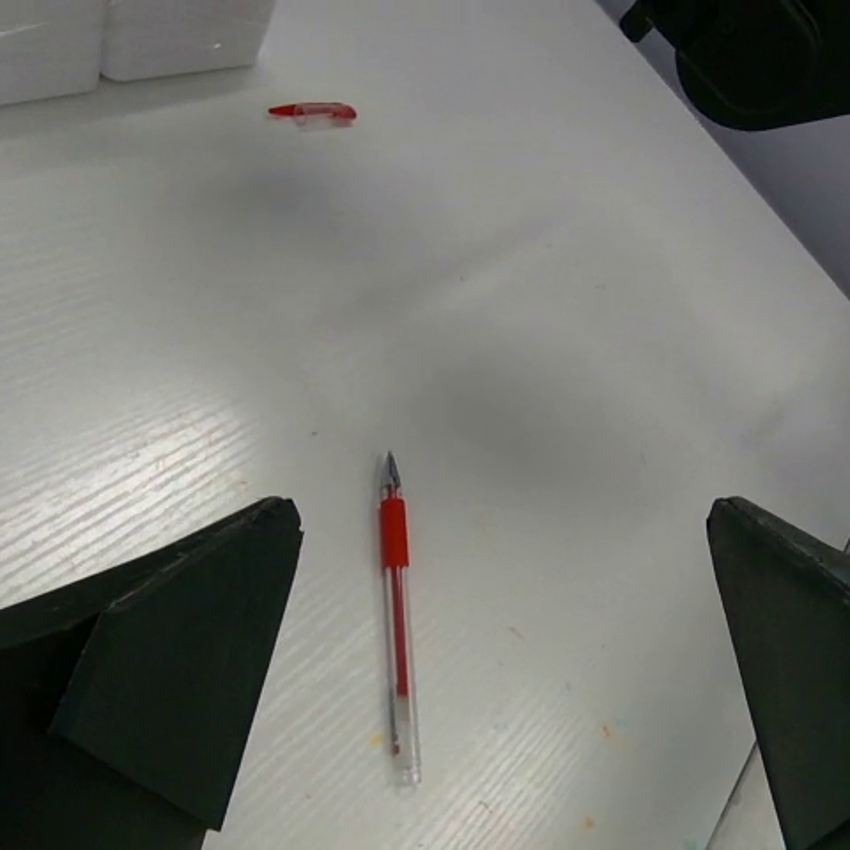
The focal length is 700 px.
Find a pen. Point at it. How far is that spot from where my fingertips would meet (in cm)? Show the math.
Where the fingertips would meet: at (502, 510), depth ≈ 14.9 cm
Pen: at (392, 505), depth ≈ 29.6 cm
Forward = object depth - fingertip depth = 29.6 - 14.9 = 14.7 cm
Right of the fingertips ≈ -5.3 cm
Down from the fingertips ≈ 1.4 cm
Straight-line distance = √(forward² + right² + down²) = √(14.7² + (-5.3)² + 1.4²) = 15.7 cm
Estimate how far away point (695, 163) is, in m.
0.61
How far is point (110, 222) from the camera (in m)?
0.29
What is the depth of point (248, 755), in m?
0.23
